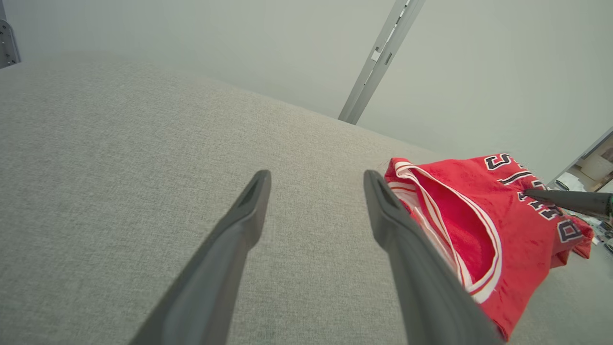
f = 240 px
- range to point column 78, row 208: 0.16 m
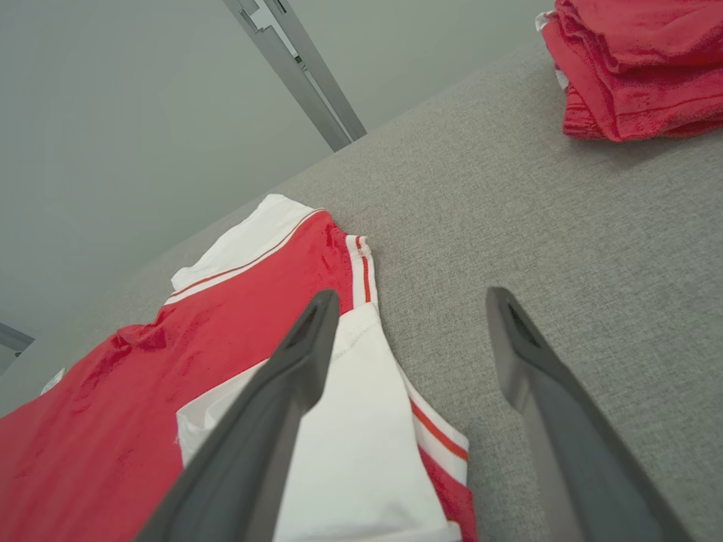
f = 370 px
- range to point column 519, row 91: 0.28 m
